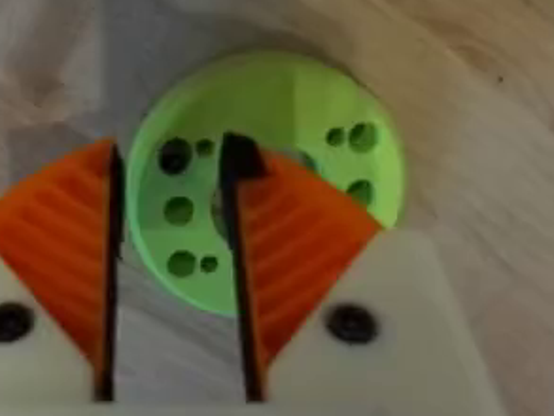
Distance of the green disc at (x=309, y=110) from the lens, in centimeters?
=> I'd estimate 21.4 cm.
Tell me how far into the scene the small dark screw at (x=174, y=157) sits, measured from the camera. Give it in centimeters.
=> Roughly 21.2 cm.
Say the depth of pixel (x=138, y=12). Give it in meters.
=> 0.205 m or so.
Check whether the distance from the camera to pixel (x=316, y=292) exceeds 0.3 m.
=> No.
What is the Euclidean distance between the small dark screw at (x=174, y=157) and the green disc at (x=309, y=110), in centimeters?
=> About 4.4 cm.
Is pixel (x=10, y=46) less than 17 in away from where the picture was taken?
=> Yes.
